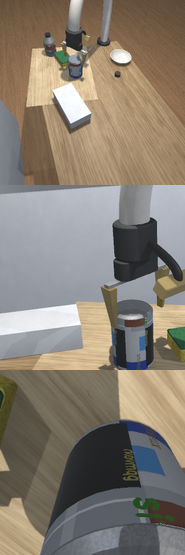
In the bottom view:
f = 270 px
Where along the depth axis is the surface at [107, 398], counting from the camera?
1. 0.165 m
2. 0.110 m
1.
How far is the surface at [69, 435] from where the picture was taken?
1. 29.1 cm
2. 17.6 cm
2.
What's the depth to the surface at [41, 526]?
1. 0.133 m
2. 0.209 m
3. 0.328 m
2.
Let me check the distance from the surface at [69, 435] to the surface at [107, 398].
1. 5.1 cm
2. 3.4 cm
2.
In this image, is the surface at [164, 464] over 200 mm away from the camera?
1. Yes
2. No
2.
